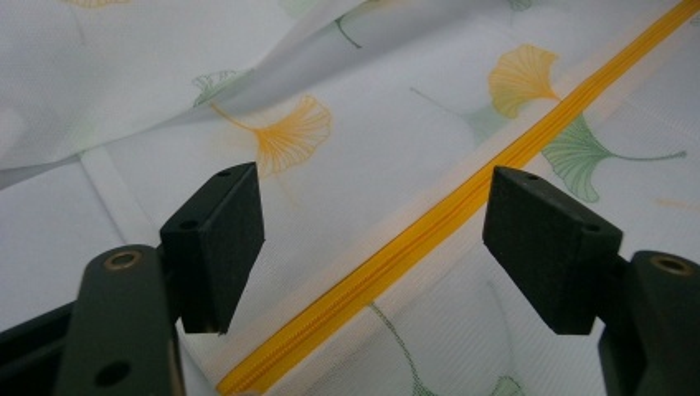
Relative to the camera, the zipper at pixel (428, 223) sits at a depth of 144 mm.
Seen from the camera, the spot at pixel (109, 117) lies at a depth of 174 mm.
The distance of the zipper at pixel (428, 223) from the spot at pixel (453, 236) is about 11 mm.
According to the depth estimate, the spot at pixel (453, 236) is 141 mm from the camera.
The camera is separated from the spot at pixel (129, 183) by 156 mm.
